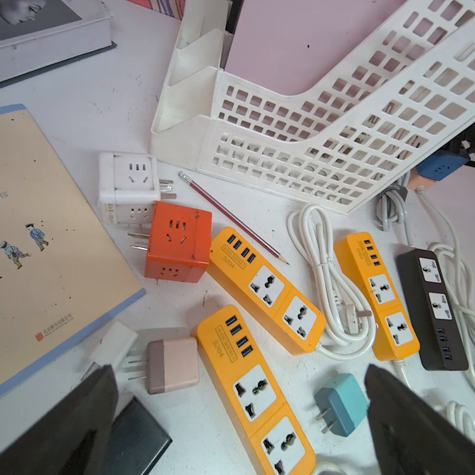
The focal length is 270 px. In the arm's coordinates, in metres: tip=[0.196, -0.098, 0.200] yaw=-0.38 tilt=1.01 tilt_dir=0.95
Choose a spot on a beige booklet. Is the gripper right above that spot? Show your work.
Beige booklet: pixel (0, 264)
Going straight down, the gripper lands at: (171, 385)
Offset right in the image ≈ -0.164 m
Offset up in the image ≈ 0.094 m
Image right, in the arm's axes = (cos(yaw), sin(yaw)) = (cos(-0.38), sin(-0.38)) = (0.929, -0.371)
Image up, in the arm's axes = (-sin(yaw), cos(yaw)) = (0.371, 0.929)
Move = offset right · image right + offset up · image up = -0.164 · (0.929, -0.371) + 0.094 · (0.371, 0.929) = (-0.117, 0.148) m
New position = tip + move = (0.196, -0.098) + (-0.117, 0.148) = (0.079, 0.050) m
Length of the move = √((-0.117)² + 0.148²) = 0.189 m
Lined up (within 0.02 m)? 0.189 ≥ 0.02, so no
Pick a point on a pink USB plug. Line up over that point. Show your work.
Pink USB plug: pixel (171, 355)
Going straight down, the gripper lands at: (171, 385)
Offset right in the image ≈ -0.003 m
Offset up in the image ≈ 0.023 m
Image right, in the arm's axes = (cos(yaw), sin(yaw)) = (cos(-0.38), sin(-0.38)) = (0.929, -0.371)
Image up, in the arm's axes = (-sin(yaw), cos(yaw)) = (0.371, 0.929)
Move = offset right · image right + offset up · image up = -0.003 · (0.929, -0.371) + 0.023 · (0.371, 0.929) = (0.006, 0.022) m
New position = tip + move = (0.196, -0.098) + (0.006, 0.022) = (0.202, -0.076) m
Length of the move = √(0.006² + 0.022²) = 0.023 m
Lined up to begin with (within 0.02 m)? 0.023 ≥ 0.02, so no
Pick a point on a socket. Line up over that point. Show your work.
Socket: pixel (240, 269)
Going straight down, the gripper lands at: (171, 385)
Offset right in the image ≈ 0.064 m
Offset up in the image ≈ 0.107 m
Image right, in the arm's axes = (cos(yaw), sin(yaw)) = (cos(-0.38), sin(-0.38)) = (0.929, -0.371)
Image up, in the arm's axes = (-sin(yaw), cos(yaw)) = (0.371, 0.929)
Move = offset right · image right + offset up · image up = 0.064 · (0.929, -0.371) + 0.107 · (0.371, 0.929) = (0.099, 0.076) m
New position = tip + move = (0.196, -0.098) + (0.099, 0.076) = (0.295, -0.022) m
Length of the move = √(0.099² + 0.076²) = 0.125 m
Lined up to begin with (within 0.02 m)? 0.125 ≥ 0.02, so no
